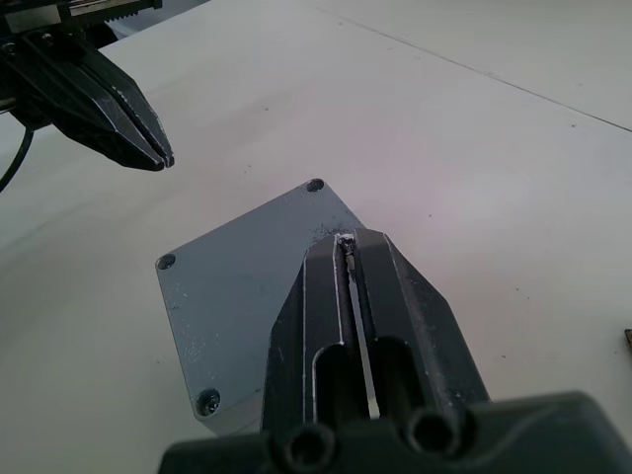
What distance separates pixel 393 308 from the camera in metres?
0.065

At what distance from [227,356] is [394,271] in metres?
0.066

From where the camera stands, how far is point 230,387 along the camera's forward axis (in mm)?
109

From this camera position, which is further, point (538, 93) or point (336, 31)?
point (336, 31)

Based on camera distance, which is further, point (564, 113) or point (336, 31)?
point (336, 31)

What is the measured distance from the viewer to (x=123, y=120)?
0.138 m

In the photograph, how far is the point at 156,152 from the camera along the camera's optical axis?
0.146 m

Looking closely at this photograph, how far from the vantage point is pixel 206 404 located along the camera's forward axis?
0.356 ft

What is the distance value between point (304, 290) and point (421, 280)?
0.023 metres

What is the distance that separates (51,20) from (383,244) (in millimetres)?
153

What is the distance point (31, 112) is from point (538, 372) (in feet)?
0.744

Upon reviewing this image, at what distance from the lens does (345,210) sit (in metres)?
0.149

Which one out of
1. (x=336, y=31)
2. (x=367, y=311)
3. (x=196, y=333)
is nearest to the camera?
(x=367, y=311)

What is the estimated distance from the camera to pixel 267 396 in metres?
0.063

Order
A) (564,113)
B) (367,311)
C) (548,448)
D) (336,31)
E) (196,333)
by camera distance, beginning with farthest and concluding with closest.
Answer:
1. (336,31)
2. (564,113)
3. (196,333)
4. (367,311)
5. (548,448)

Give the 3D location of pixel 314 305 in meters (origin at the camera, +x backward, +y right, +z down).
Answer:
(-0.069, 0.000, 0.013)

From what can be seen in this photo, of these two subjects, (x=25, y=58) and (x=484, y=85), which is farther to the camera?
(x=484, y=85)

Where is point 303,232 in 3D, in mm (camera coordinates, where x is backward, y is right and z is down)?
(-145, -5, -1)

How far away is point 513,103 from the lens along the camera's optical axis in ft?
0.906

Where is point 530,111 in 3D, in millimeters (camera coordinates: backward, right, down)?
(-267, 150, -87)

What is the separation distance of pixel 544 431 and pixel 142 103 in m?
0.154

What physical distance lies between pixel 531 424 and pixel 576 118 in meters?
0.277

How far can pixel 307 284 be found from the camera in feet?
0.250
